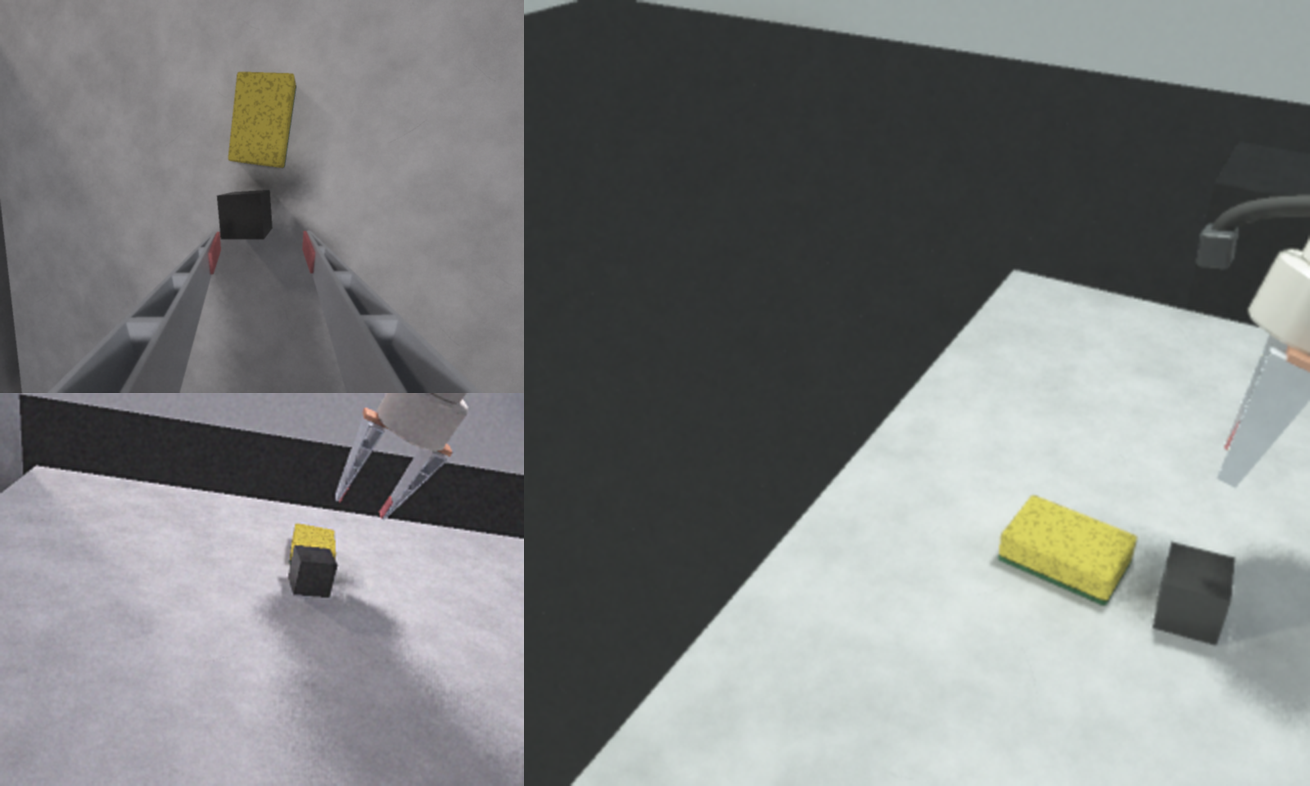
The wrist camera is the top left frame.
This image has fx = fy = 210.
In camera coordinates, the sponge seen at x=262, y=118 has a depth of 22.9 cm.
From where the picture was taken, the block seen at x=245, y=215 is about 22.5 cm away.
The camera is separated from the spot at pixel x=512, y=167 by 20.7 cm.
